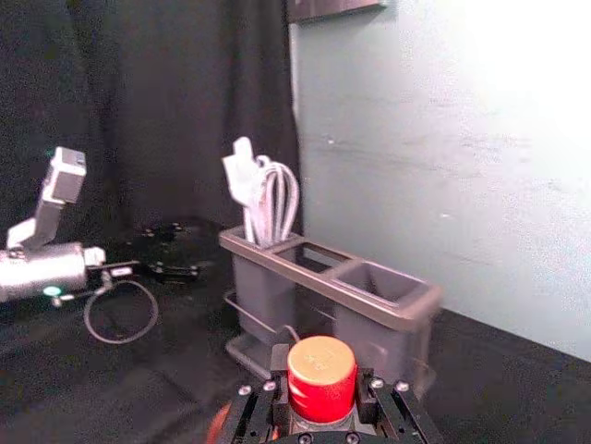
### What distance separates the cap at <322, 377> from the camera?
Approximately 12.8 centimeters.

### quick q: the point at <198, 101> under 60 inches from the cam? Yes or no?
yes

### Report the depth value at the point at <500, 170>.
About 70.9 centimeters from the camera.

